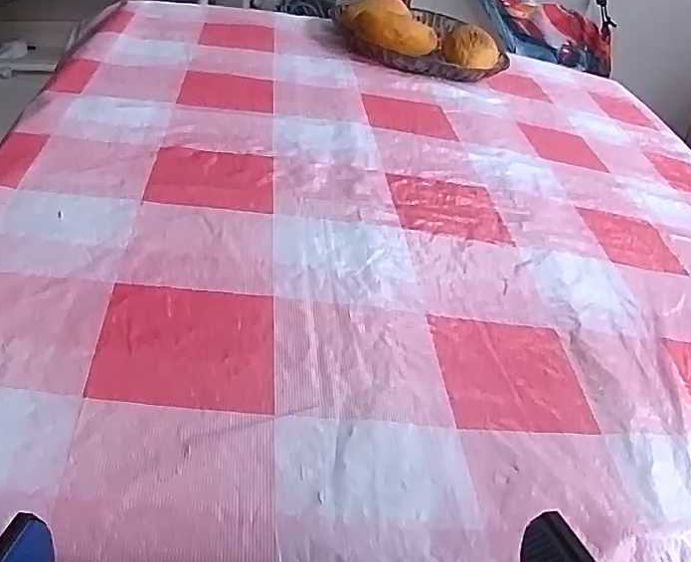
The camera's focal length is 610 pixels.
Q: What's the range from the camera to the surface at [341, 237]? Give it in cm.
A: 25
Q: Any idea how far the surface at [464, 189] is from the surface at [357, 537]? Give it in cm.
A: 21
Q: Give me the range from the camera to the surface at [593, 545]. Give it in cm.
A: 16
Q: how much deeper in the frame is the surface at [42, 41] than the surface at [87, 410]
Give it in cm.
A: 134
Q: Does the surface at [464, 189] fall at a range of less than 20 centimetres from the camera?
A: no
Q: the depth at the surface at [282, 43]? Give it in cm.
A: 44
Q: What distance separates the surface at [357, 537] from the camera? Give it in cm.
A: 15
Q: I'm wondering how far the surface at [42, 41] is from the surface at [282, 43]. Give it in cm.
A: 142
